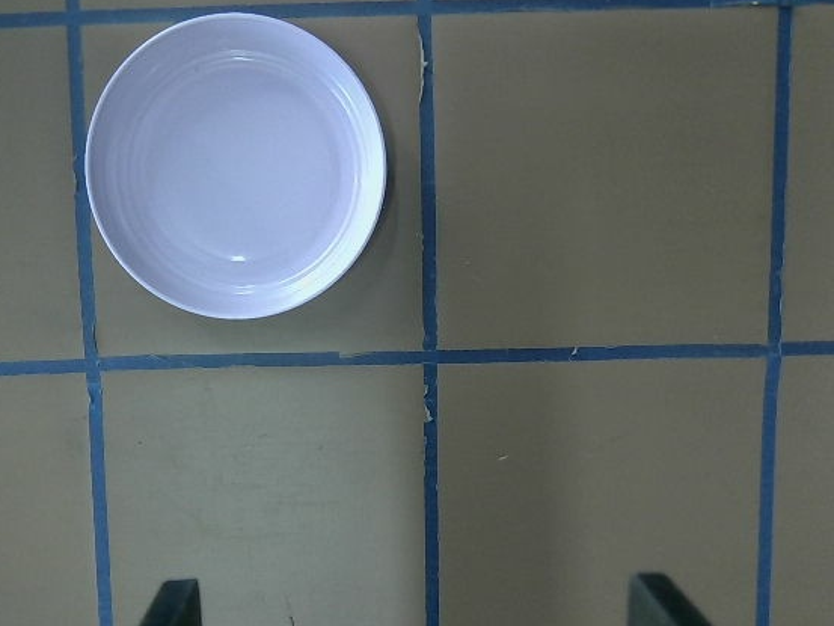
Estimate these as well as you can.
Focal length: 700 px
1. Before I do anything, I need to know how wide the plate at <236, 147> is.
0.201 meters
2. Distance of the plate at <236, 147> from the lens?
0.487 meters
